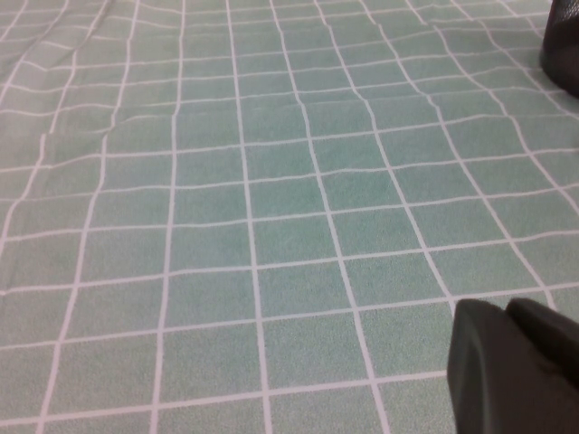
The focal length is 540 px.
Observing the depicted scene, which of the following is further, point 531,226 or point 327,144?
point 327,144

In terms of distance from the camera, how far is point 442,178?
0.35 metres

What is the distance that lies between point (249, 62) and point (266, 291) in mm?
276

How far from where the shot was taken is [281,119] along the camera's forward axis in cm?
41.6

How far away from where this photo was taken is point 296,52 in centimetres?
50.5

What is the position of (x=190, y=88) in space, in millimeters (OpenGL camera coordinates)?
(-80, 115, -461)

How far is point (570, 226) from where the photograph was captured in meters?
0.32

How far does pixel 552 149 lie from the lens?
0.37m

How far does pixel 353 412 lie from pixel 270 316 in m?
0.06

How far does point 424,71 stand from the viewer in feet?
1.51

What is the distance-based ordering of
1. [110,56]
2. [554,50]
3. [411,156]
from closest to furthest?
[411,156] < [554,50] < [110,56]

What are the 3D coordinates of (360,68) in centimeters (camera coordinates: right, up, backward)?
(6.4, 13.6, -47.5)

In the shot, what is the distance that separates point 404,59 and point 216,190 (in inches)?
9.13

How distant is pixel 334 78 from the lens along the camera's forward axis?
0.46 m

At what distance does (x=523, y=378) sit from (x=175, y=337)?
0.21m

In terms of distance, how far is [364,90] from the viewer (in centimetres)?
44.5

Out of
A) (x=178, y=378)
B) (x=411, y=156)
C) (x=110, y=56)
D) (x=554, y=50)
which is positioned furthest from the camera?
(x=110, y=56)

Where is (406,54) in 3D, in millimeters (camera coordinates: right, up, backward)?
(107, 151, -489)

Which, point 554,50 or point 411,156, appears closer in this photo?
point 411,156

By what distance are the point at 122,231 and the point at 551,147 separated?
0.29 metres

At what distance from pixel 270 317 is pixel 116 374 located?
0.08m

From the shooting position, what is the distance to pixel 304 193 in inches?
13.72
